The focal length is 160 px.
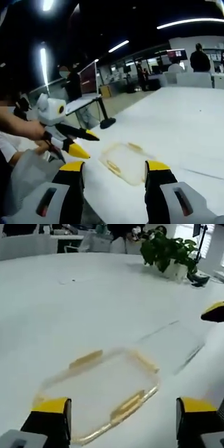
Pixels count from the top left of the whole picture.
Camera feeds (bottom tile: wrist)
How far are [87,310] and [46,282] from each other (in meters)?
0.25

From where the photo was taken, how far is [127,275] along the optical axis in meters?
0.72

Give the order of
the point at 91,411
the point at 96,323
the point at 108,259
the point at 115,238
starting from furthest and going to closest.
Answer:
the point at 115,238 > the point at 108,259 > the point at 96,323 > the point at 91,411

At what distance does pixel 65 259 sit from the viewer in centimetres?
85.1

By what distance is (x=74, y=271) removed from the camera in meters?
0.66

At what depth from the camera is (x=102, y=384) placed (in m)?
0.23

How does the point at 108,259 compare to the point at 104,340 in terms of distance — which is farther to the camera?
the point at 108,259

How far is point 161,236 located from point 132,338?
0.74m

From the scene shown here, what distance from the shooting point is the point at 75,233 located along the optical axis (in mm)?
3824

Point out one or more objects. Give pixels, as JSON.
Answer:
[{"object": "clear container", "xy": [102, 388]}]

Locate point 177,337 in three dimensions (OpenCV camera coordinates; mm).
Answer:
(162, 4, 366)

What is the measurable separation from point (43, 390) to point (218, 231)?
625.0 cm

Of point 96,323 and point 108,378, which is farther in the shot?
point 96,323

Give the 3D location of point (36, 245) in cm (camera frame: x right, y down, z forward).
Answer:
(-54.7, -61.0, 85.8)

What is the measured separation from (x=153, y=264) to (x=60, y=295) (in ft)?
2.21

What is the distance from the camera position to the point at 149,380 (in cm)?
24.8

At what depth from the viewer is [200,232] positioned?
63.08 inches

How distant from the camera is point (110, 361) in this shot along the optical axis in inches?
10.68
